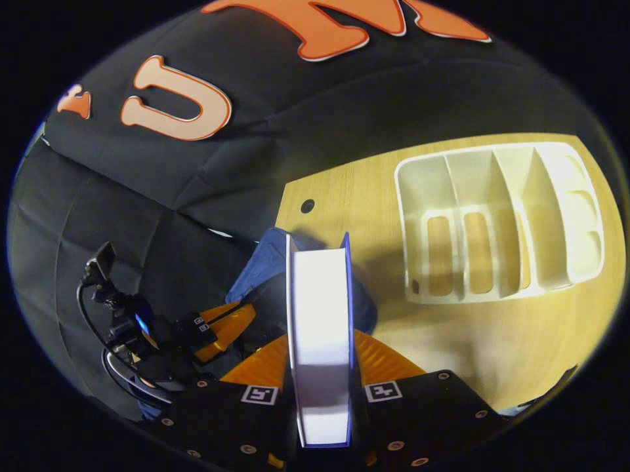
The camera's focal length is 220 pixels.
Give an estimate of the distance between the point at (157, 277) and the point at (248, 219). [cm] Looks like 49.5 centimetres.
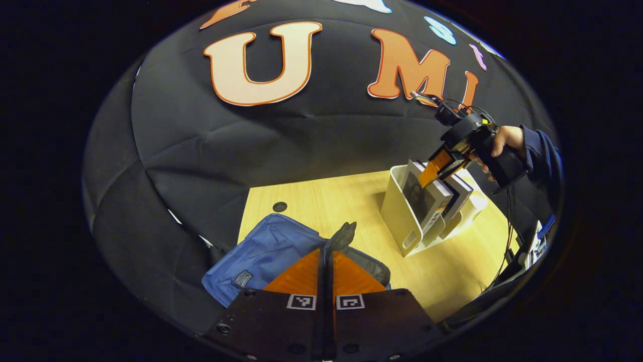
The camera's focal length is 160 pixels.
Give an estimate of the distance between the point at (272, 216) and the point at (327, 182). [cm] Looks like 35.4 centimetres.
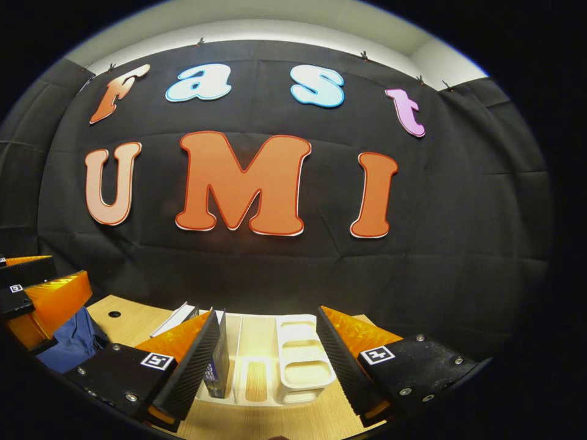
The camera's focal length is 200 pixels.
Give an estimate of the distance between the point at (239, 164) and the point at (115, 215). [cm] Looks like 44.1 centimetres.
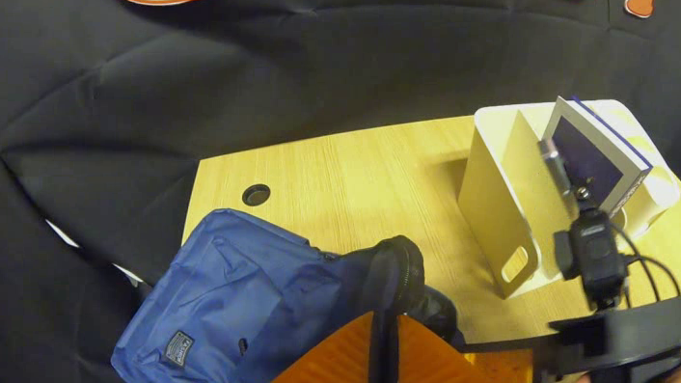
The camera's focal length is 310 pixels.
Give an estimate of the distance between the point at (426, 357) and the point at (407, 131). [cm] Looks like 61.2 centimetres.
